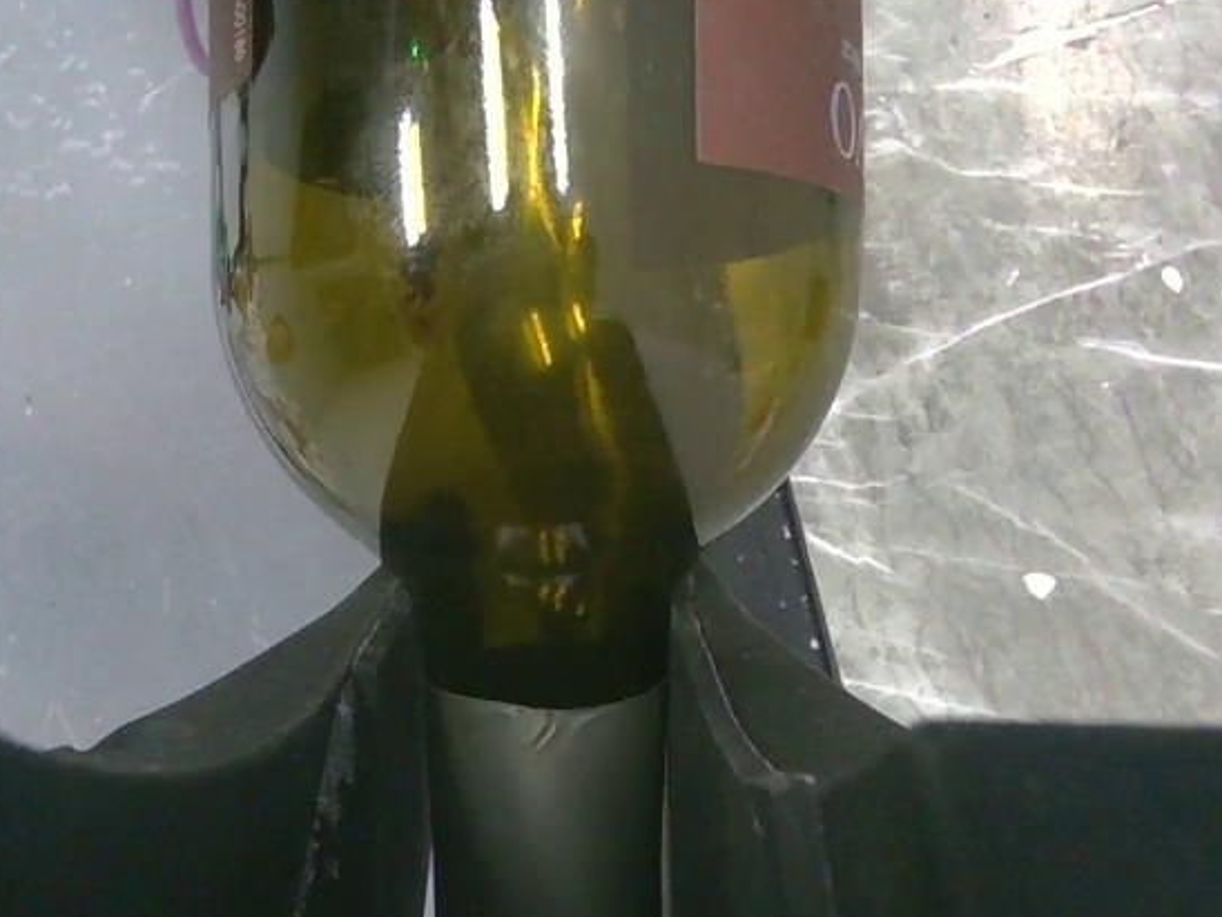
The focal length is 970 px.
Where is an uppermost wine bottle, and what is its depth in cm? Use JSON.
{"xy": [536, 81], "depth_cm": 8.7}
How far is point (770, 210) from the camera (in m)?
0.09
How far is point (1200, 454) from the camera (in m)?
0.30
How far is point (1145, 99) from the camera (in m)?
0.30
